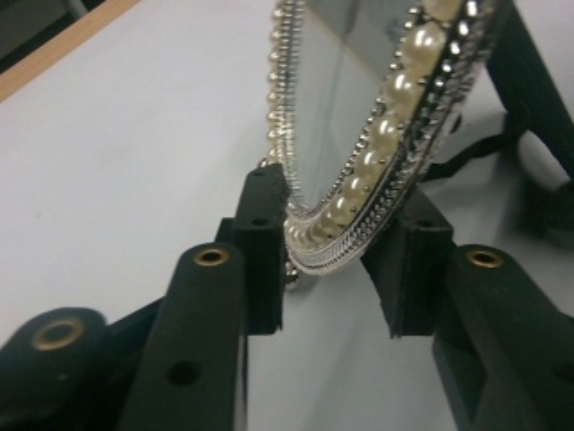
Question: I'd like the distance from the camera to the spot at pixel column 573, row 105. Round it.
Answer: Looks like 7 inches.

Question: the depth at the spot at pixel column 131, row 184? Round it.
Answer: The camera is 8 inches from the spot at pixel column 131, row 184.

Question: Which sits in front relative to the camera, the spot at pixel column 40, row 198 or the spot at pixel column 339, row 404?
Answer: The spot at pixel column 339, row 404, by the look of it.

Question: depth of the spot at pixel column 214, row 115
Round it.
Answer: It's roughly 9 inches from the lens.

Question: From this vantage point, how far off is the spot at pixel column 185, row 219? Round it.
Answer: The depth is 7 inches.

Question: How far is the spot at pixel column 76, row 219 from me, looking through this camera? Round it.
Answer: I'd say 8 inches.

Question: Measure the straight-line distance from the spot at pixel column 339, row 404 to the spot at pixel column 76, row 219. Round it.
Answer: My estimate is 6 inches.

